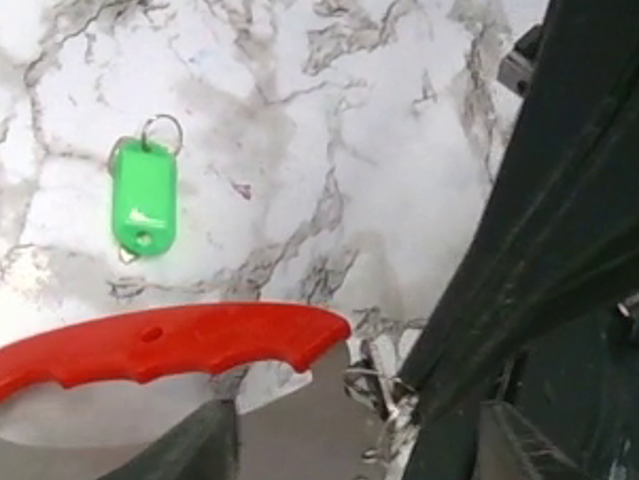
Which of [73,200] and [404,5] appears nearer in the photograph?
[73,200]

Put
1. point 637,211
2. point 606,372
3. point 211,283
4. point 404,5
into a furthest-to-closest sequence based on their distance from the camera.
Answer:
point 404,5 → point 606,372 → point 211,283 → point 637,211

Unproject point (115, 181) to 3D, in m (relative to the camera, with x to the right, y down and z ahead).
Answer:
(-0.075, -0.021, 0.318)

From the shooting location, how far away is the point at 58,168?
0.312 m

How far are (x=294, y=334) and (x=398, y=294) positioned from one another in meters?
0.138

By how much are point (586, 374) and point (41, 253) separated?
0.245 metres

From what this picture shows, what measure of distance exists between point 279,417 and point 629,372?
0.830 feet

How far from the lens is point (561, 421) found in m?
0.361

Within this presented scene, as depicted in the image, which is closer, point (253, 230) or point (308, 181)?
point (253, 230)

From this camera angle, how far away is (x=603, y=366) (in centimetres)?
38.8

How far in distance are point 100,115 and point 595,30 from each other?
22.4cm

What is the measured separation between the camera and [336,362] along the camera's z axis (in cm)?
21.1

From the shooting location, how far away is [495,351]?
17.6 centimetres

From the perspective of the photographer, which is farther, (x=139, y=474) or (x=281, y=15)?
(x=281, y=15)

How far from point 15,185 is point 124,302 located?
0.055m

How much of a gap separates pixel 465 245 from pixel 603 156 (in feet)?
0.756

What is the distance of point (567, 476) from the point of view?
10.1 centimetres

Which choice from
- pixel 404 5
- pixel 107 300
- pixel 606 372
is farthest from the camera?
pixel 404 5

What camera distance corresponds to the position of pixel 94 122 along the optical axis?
0.329 meters

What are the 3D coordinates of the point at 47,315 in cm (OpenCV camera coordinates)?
(-9.0, 2.5, 28.3)

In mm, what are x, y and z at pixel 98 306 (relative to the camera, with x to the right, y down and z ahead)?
(-75, 23, 292)

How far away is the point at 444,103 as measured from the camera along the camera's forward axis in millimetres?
432

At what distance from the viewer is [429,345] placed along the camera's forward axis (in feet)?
0.591
